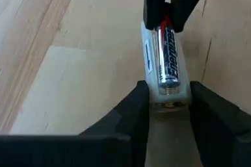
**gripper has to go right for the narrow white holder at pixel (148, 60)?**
No

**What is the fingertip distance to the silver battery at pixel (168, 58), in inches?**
0.8 in

